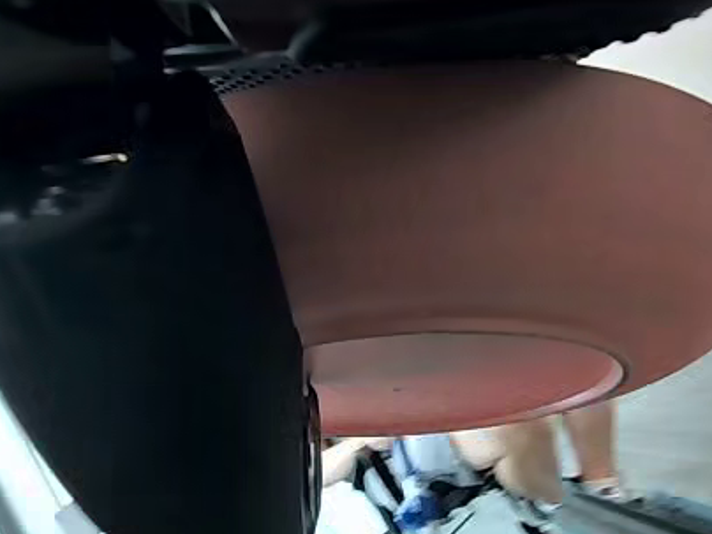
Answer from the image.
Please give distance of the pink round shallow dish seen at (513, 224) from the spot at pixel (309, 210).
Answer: Around 0.029 m, point to point.
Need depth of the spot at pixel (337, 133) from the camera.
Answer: It's roughly 0.074 m from the lens.
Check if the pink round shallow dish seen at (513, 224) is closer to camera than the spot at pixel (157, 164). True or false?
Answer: False.
